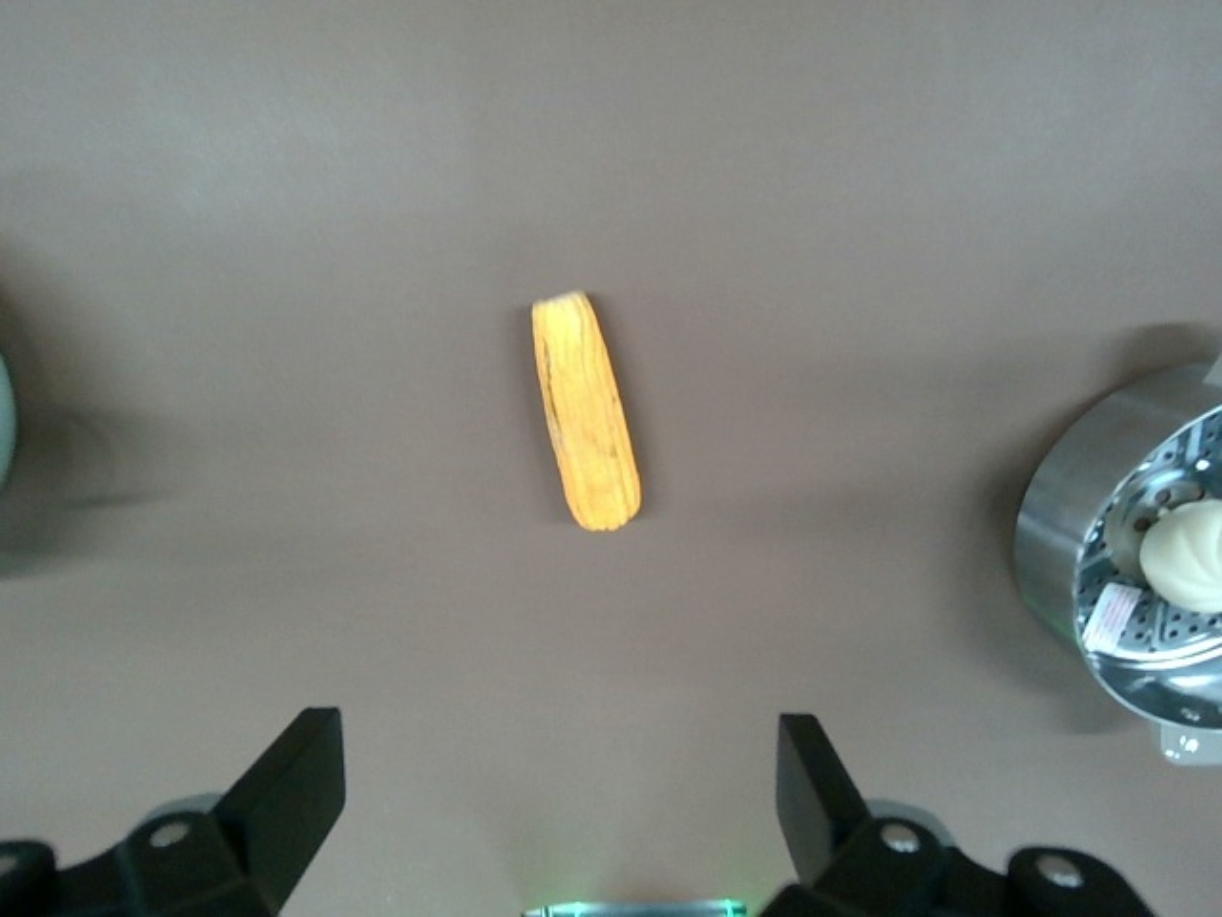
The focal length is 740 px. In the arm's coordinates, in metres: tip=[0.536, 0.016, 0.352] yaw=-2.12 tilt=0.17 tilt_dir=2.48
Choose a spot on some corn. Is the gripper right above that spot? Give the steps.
Corn: pixel (587, 411)
Where the gripper would land: (602, 418)
Gap right in the picture ≈ -0.010 m
Gap up in the picture ≈ 0.005 m
Picture right, in the arm's axes = (cos(yaw), sin(yaw)) = (cos(-2.12), sin(-2.12)) = (-0.522, -0.853)
Picture up, in the arm's axes = (-sin(yaw), cos(yaw)) = (0.853, -0.522)
Move = gap right · picture right + gap up · picture up = -0.010 · (-0.522, -0.853) + 0.005 · (0.853, -0.522) = (0.009, 0.006) m
Target = tip + move = (0.536, 0.016) + (0.009, 0.006) = (0.545, 0.022) m
Length of the move = √(0.009² + 0.006²) = 0.011 m
Lined up (within 0.02 m)? 0.011 < 0.02, so yes
